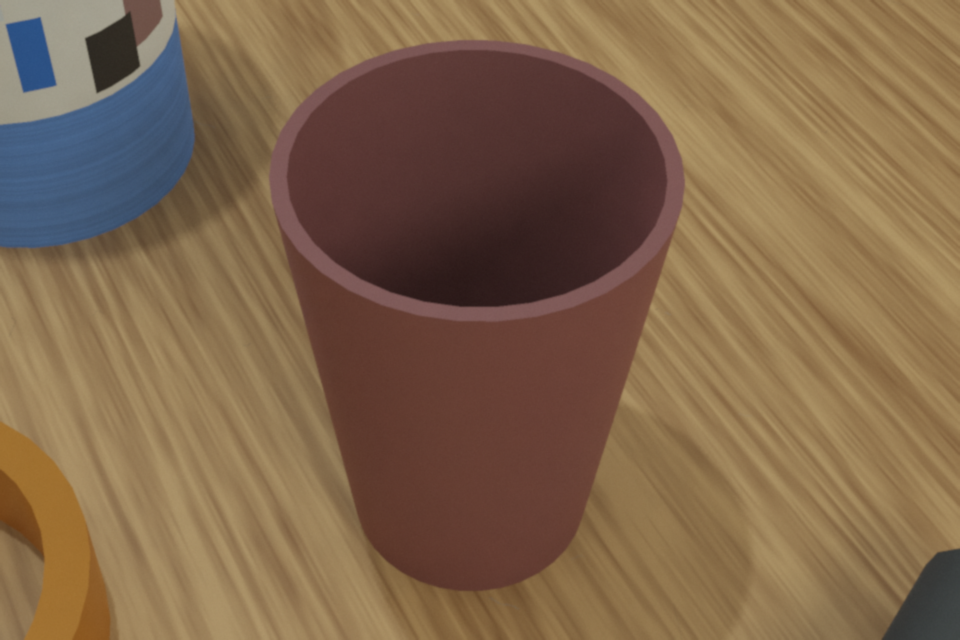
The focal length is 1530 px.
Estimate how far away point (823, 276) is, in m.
0.378
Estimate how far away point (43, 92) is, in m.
0.346
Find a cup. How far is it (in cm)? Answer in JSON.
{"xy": [474, 226], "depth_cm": 31.1}
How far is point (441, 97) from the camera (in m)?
0.289
